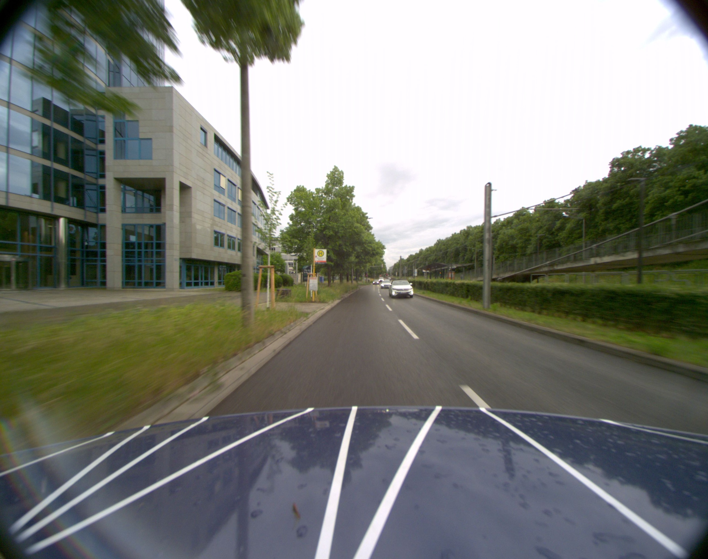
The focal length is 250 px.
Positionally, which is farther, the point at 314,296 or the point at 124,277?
the point at 124,277

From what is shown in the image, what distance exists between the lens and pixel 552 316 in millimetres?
9222

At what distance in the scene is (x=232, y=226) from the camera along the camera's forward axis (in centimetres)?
3242

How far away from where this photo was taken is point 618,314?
22.1 ft

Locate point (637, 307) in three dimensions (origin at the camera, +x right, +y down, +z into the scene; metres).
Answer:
(7.06, 0.63, 6.21)

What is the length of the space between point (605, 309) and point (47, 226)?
41543 mm

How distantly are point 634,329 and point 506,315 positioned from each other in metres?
3.82

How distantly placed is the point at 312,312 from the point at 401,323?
4.53 meters

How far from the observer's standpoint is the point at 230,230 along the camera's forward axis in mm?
31946

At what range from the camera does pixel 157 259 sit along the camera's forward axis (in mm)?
25449

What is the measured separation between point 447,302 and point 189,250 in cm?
2444

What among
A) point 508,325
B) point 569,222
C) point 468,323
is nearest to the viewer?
point 508,325

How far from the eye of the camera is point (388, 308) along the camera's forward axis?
14.9 metres

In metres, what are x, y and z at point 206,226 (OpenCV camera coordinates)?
(-16.04, -6.03, 26.87)

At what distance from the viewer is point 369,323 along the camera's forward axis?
9.73 metres

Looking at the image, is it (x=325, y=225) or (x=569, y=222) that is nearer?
(x=325, y=225)

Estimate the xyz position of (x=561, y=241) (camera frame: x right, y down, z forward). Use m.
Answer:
(41.57, -8.17, 50.08)

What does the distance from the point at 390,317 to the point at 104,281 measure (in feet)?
102

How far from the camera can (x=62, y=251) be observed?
899 inches

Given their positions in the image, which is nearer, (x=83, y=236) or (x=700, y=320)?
(x=700, y=320)

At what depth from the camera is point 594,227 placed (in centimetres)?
4068

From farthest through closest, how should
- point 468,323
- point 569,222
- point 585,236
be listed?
point 569,222
point 585,236
point 468,323

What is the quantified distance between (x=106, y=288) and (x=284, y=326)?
27.7 metres
